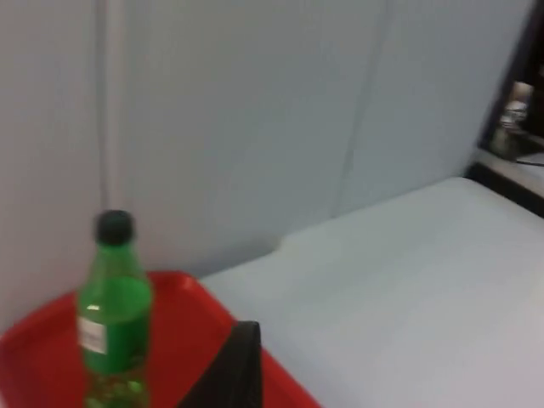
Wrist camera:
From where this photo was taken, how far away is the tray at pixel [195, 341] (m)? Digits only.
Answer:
0.619
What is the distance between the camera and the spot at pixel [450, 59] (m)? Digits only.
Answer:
0.863
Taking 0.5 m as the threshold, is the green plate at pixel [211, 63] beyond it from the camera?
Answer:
Not in frame
